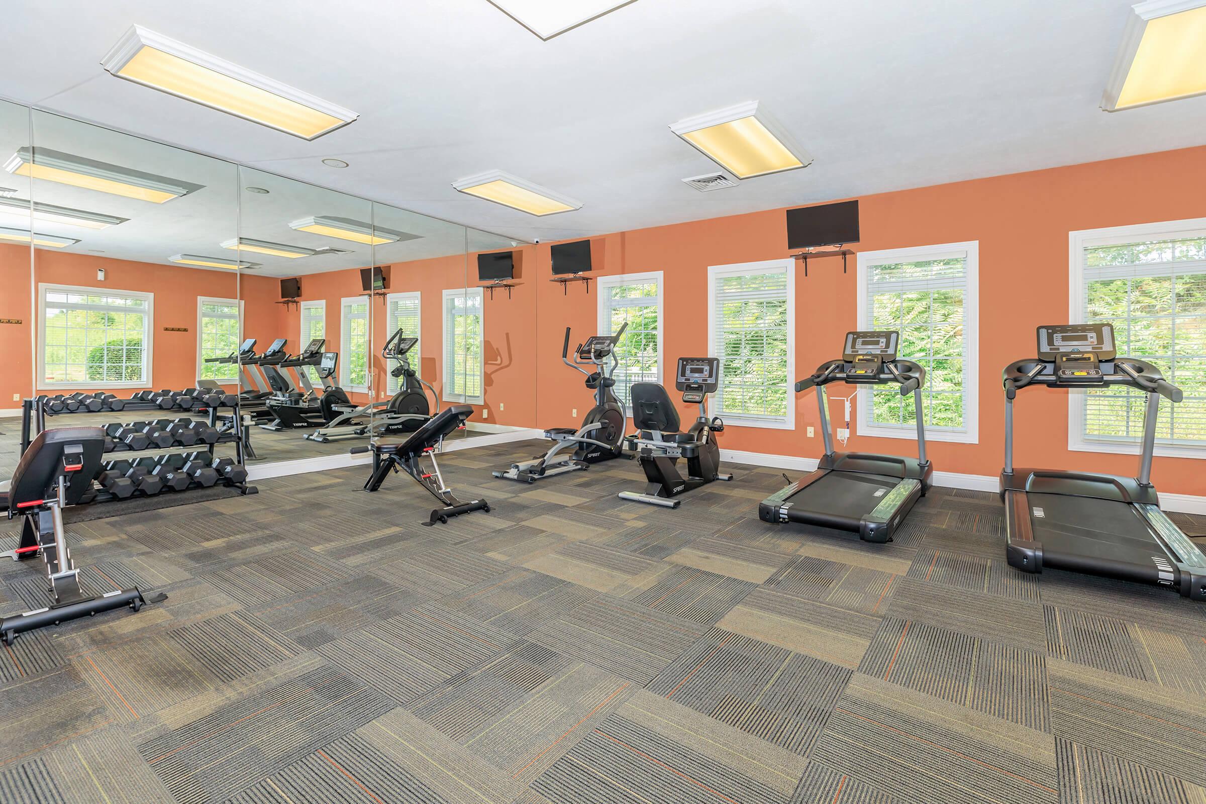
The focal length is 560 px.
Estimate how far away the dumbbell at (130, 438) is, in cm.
433.6
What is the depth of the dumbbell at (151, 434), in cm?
447.7
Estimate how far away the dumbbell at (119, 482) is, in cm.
423.4
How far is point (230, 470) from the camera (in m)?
4.754
